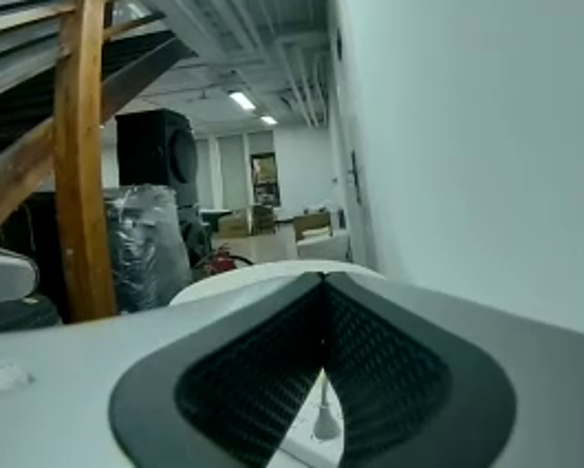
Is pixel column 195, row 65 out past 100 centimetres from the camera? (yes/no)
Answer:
Yes
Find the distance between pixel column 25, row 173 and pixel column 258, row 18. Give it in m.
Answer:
Looks like 1.947 metres.
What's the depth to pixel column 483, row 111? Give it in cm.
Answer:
Estimated at 28.5 centimetres.
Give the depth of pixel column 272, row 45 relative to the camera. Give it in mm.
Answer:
I'd say 2556 millimetres.
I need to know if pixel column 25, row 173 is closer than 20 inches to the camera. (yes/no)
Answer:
No
